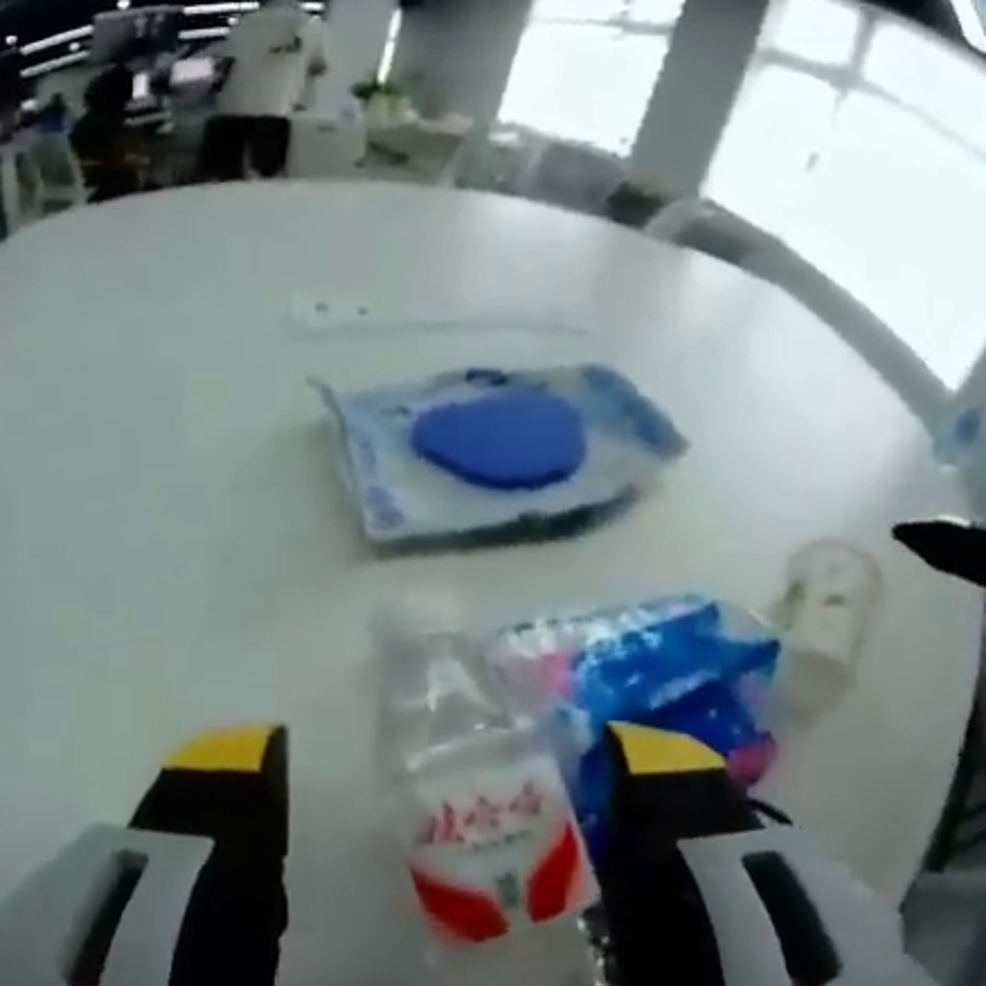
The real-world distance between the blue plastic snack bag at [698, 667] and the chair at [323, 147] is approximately 299.4 centimetres.
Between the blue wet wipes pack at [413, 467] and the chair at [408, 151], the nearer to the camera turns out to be the blue wet wipes pack.
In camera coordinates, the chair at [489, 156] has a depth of 209.7 centimetres.
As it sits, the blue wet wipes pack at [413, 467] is 2.9 centimetres tall.
